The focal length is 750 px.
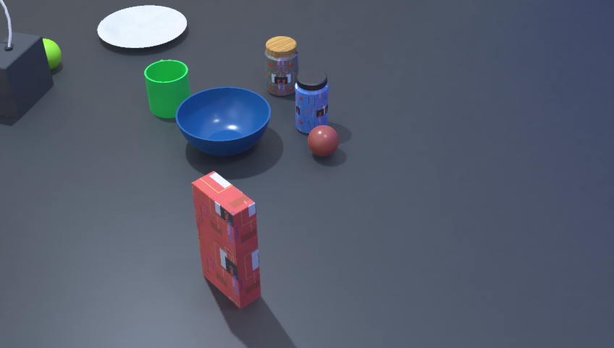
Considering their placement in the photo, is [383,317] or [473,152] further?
[473,152]

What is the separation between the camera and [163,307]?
108.6 centimetres

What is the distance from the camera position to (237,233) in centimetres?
99.3

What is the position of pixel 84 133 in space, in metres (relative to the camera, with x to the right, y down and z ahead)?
(-0.421, -0.077, 1.419)

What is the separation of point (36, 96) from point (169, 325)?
66.4cm

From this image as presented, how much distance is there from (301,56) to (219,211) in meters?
0.720

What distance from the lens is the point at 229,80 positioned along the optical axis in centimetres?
156.3

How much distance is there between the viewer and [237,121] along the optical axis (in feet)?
4.677

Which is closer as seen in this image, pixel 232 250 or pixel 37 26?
pixel 232 250

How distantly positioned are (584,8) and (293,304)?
116.0 centimetres

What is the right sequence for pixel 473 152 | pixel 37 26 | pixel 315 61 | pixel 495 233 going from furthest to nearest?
pixel 37 26
pixel 315 61
pixel 473 152
pixel 495 233

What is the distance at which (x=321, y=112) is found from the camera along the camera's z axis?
1382 millimetres

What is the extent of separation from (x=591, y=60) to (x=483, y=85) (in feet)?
0.890

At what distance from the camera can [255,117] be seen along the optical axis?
1.407 m

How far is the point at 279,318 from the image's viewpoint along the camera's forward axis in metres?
1.071

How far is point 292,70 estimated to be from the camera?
4.855 ft

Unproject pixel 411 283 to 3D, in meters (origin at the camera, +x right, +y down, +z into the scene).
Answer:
(0.157, 0.164, 1.122)

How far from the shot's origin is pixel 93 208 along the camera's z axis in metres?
1.253

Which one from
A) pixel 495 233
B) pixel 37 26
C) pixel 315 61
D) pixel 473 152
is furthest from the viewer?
pixel 37 26

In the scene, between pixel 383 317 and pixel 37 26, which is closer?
pixel 383 317

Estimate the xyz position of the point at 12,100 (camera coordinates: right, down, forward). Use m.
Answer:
(-0.560, -0.140, 1.426)

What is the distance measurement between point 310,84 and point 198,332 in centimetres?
50.6

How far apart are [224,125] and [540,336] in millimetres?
692
